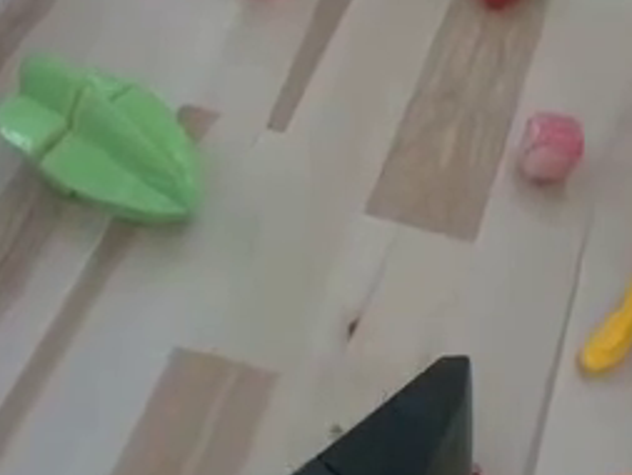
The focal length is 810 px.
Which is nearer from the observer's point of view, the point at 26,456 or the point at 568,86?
the point at 26,456

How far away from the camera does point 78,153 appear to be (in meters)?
0.308

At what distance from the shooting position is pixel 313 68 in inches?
14.46

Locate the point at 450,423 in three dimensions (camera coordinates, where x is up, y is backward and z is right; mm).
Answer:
(-19, -82, 14)

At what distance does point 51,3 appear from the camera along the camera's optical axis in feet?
1.278

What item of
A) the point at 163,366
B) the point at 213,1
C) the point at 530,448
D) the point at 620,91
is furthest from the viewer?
the point at 213,1

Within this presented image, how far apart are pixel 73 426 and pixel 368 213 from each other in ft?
0.419

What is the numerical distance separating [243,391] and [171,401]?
0.024m

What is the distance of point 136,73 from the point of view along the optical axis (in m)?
0.368

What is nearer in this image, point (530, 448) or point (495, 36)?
point (530, 448)

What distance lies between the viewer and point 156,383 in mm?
295

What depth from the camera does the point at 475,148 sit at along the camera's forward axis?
0.342m

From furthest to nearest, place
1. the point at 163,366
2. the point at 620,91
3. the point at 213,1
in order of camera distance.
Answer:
the point at 213,1, the point at 620,91, the point at 163,366

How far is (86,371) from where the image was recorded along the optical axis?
0.299 metres

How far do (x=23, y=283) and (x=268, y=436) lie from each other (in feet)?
0.345

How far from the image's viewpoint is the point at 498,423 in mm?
279

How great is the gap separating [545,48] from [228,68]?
0.144 metres

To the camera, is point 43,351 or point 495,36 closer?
point 43,351

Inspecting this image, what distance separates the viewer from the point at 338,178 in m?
0.336

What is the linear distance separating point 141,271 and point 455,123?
14.0cm

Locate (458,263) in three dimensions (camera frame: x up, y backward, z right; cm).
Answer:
(-1.0, -31.4, 5.6)

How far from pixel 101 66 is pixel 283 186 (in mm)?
98

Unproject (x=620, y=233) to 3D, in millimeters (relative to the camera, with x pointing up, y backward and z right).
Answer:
(2, -317, 125)
